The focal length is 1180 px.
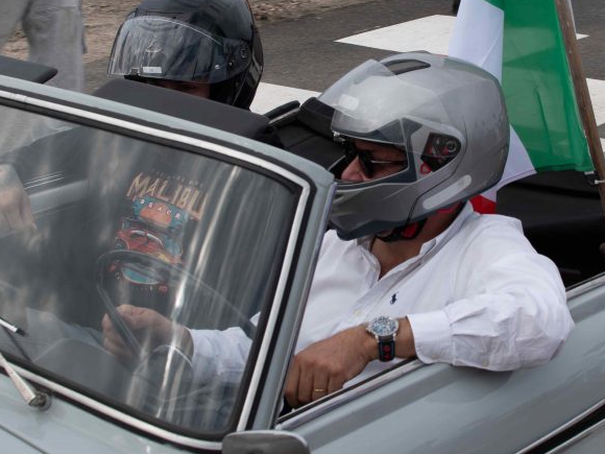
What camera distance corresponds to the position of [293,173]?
2097 mm

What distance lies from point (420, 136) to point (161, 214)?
0.66 meters

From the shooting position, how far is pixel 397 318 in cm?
237

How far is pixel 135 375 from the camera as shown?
2.12m

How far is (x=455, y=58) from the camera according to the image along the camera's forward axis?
9.53ft

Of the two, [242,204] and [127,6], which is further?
[127,6]

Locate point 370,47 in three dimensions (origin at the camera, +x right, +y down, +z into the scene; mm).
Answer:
(498, -1307, 8598)

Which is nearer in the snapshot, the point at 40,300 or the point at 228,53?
the point at 40,300

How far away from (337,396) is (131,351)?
38 cm

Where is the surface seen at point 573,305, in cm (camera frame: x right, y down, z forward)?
(60, 17, 257)

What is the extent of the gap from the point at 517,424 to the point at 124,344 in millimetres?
784

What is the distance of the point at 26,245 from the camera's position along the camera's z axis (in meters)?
2.34

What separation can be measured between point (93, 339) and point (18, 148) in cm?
49

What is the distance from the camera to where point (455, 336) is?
2.31 m

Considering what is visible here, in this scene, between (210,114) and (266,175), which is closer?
(266,175)

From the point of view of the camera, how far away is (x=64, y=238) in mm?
2309

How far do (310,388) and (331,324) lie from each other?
1.35 feet

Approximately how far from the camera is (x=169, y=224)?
2209 mm

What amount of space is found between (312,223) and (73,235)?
0.51 m

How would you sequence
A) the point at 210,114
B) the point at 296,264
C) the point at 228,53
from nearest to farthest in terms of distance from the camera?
the point at 296,264 → the point at 210,114 → the point at 228,53

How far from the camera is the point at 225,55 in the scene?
11.4ft

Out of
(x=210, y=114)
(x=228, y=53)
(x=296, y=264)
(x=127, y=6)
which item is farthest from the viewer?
(x=127, y=6)

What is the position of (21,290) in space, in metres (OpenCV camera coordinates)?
(-0.54, 0.12, 2.29)
